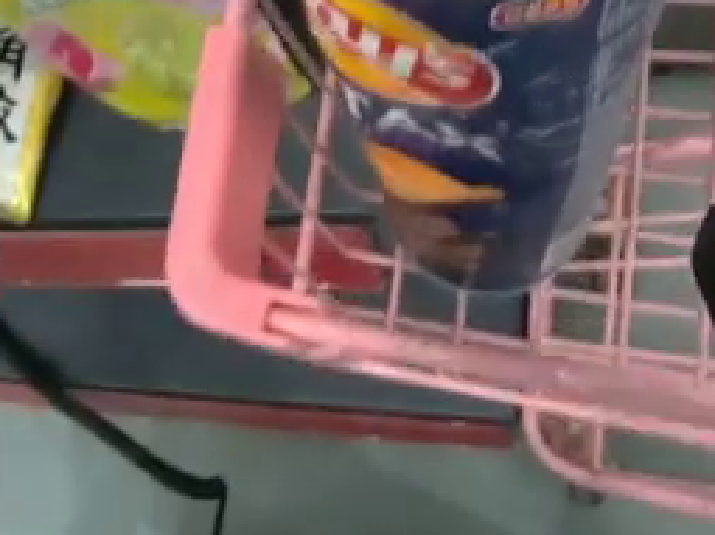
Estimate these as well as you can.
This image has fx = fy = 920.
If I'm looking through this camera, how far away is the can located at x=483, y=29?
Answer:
14.7cm
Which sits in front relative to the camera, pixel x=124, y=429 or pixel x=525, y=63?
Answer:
pixel x=525, y=63
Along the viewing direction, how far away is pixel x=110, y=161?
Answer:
51.0cm
